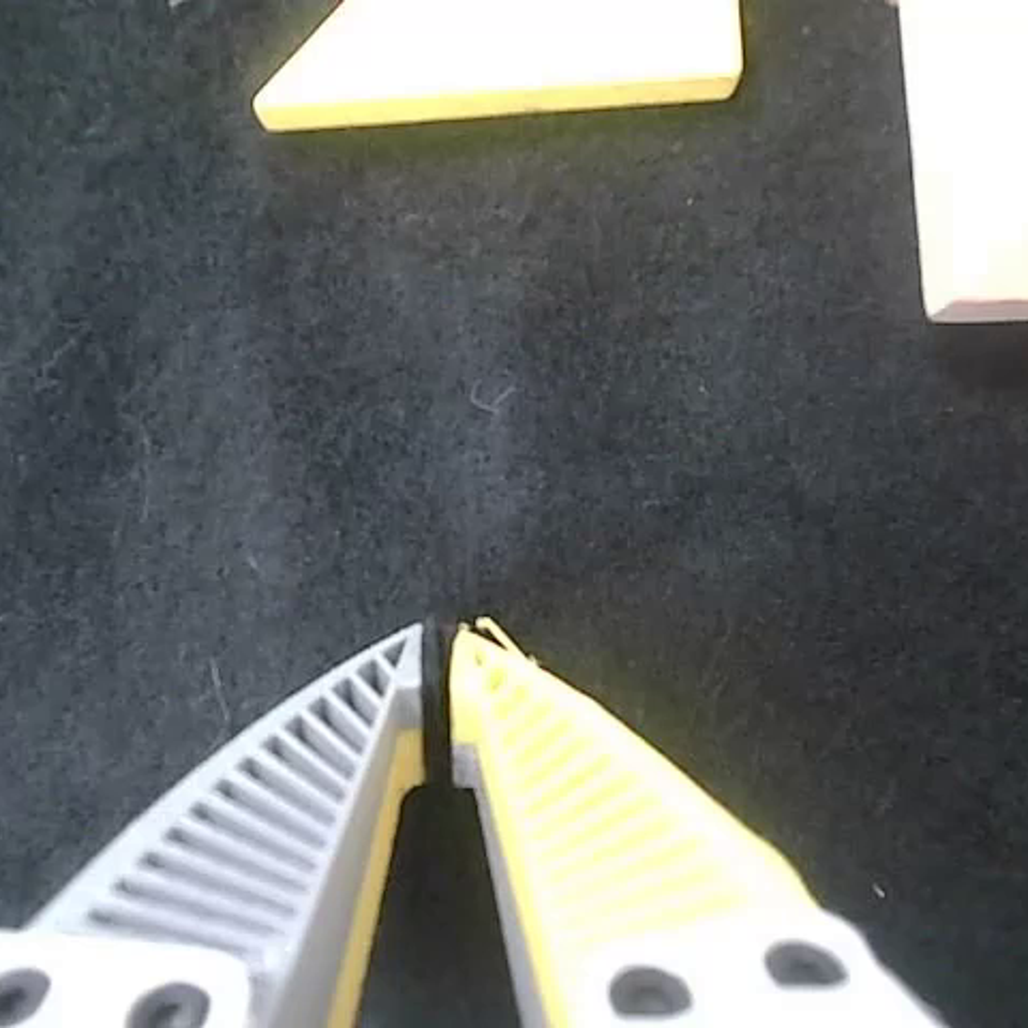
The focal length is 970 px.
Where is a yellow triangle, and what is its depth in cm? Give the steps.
Location: (508, 61)
Edge pixels: (278, 69), (742, 38)
Apparent size = sqrt((742 - 278)^2 + (69 - 38)^2) = 465 px
Actual size: about 6.4 cm
Depth = focal length * actual size / apparent size = 970 * 6.4 / 465 = 13.4 cm
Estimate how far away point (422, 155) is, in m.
0.138
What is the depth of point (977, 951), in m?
0.118
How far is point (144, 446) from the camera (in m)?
0.135
